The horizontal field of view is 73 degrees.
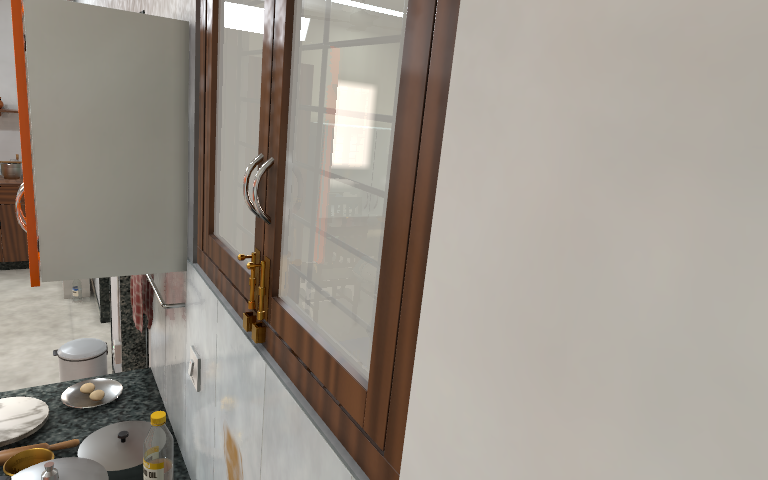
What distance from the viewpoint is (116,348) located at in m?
2.824

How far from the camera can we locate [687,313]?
274 millimetres

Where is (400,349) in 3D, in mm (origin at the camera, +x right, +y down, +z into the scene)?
(17, 111, 525)

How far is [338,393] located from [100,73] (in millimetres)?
884

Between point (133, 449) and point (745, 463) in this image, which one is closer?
point (745, 463)

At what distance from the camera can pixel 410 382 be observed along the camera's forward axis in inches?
20.20

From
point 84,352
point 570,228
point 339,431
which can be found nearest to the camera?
point 570,228

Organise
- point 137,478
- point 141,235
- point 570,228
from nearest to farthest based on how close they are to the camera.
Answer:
point 570,228, point 141,235, point 137,478

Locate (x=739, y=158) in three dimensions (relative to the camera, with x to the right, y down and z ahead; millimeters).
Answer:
(172, -39, 250)

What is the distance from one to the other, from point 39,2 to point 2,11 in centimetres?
498.3

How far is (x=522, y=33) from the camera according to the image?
0.359m

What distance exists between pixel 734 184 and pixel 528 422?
0.688ft

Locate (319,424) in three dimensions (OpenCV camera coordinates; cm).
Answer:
(-8.6, 24.5, 68.5)

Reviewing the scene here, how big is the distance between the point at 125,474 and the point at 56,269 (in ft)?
1.875

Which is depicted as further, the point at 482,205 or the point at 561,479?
the point at 482,205

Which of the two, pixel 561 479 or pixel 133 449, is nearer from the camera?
pixel 561 479

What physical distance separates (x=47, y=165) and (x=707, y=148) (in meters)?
1.202

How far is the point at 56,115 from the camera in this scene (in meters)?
1.069

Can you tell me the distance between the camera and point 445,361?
449mm

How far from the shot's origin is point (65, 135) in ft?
3.564

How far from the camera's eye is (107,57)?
1090 mm

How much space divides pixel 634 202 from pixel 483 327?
157 mm

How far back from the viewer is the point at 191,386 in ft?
4.326
